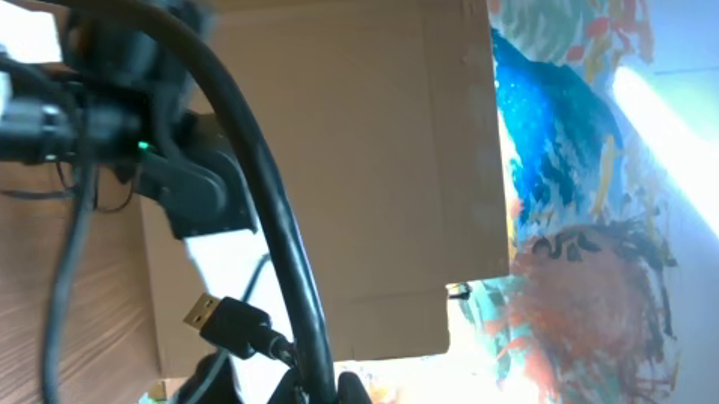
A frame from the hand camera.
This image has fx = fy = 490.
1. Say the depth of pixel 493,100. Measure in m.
1.04 m
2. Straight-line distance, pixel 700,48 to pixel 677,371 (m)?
1.62 m
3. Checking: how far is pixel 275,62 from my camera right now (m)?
1.04 m
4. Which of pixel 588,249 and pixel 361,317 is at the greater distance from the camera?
pixel 588,249
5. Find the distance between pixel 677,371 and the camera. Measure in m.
2.57 m
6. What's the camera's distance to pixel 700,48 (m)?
2.52 m
